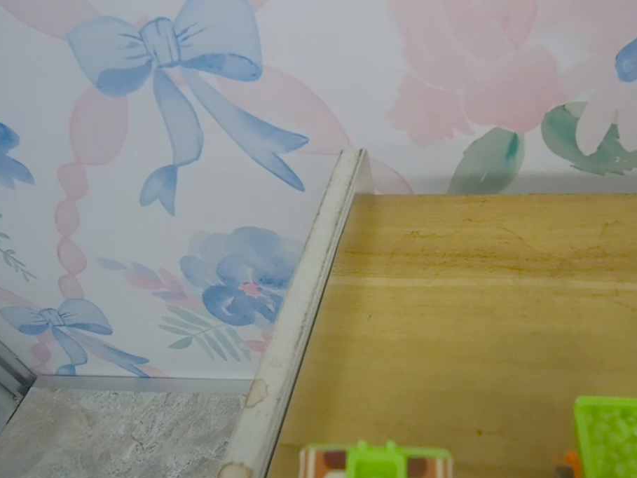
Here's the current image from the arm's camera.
Prompt: How far away does the spot at pixel <397, 185> sit from the point where this was shot? Answer in a sentence.
Response: Looking through the camera, the spot at pixel <397, 185> is about 0.389 m away.

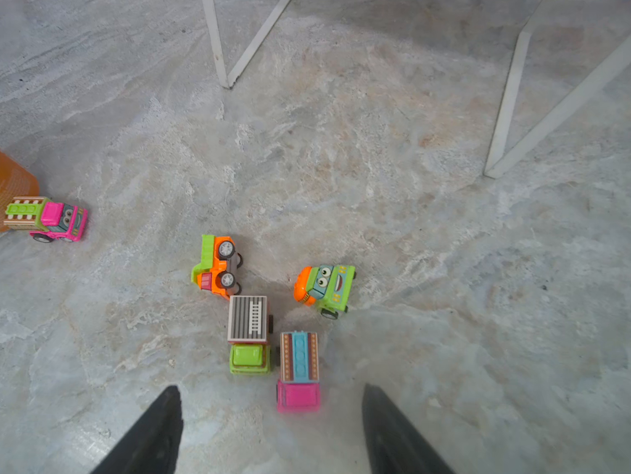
Prompt: How far away does the spot at pixel <353, 214> sit from the point where this was shot? Answer in a sentence.
Response: Looking through the camera, the spot at pixel <353, 214> is about 0.265 m away.

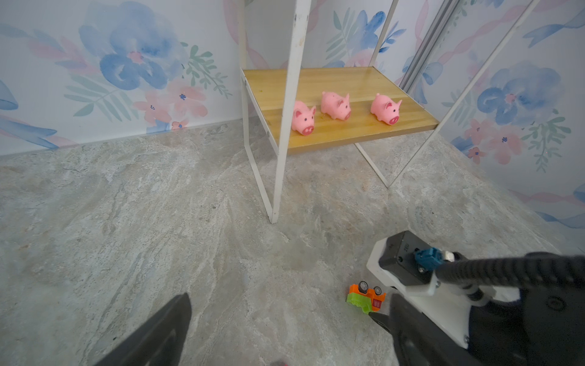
Prompt: How far away does the spot at pixel <442, 73> sit from the point where this was shot? Answer in a sentence.
Response: Looking through the camera, the spot at pixel <442, 73> is about 0.660 m away.

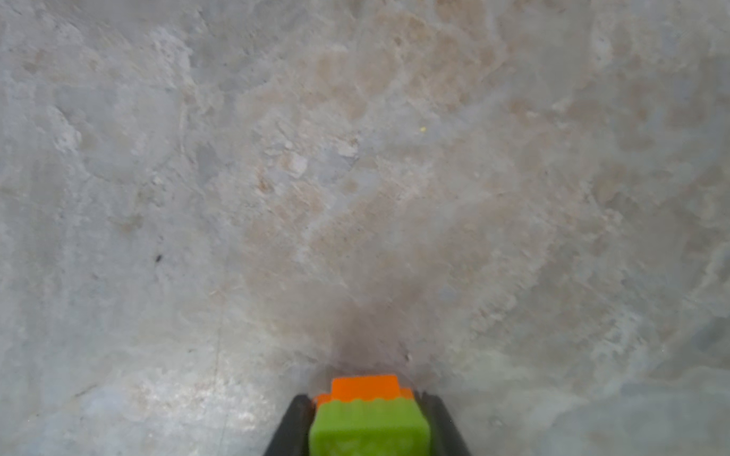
Prompt: How far away does the spot at pixel <410, 237> sit from the point where this was shot? Answer in a sentence.
Response: Looking through the camera, the spot at pixel <410, 237> is about 0.113 m away.

